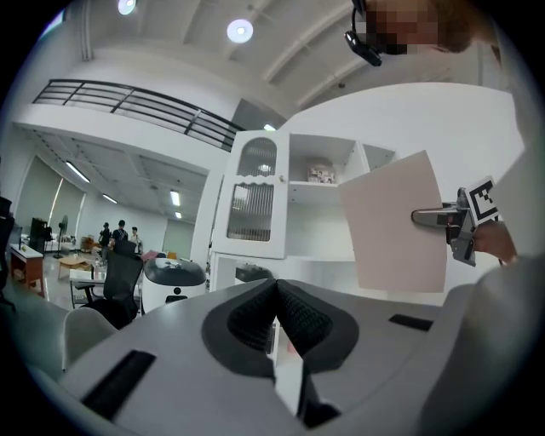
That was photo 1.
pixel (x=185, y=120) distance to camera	1.74 m
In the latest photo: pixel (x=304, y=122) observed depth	1.80 m
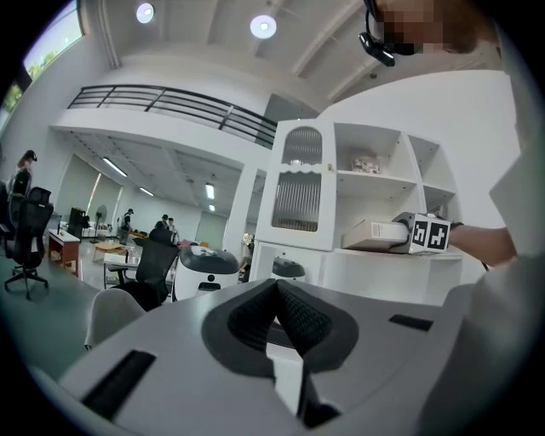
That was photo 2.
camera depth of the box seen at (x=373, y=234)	0.29 m
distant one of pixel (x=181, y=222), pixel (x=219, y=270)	pixel (x=181, y=222)
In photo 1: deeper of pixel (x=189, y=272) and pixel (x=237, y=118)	pixel (x=237, y=118)
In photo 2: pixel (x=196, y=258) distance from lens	0.86 m
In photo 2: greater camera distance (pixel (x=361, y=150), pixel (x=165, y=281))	pixel (x=165, y=281)
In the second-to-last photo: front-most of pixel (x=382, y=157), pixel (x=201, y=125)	pixel (x=382, y=157)
